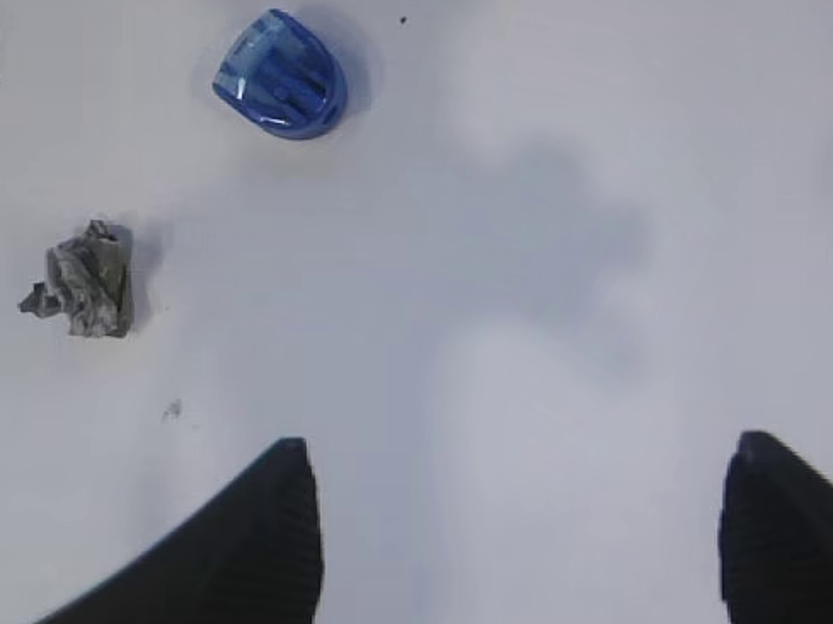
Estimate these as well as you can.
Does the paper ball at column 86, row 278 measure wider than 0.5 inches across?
yes
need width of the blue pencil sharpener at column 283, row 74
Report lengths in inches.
around 1.7 inches
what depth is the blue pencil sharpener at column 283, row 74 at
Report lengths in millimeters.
around 281 millimeters
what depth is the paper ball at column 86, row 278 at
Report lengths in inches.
around 10.8 inches
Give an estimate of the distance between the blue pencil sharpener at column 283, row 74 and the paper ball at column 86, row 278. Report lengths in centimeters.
around 9.3 centimeters
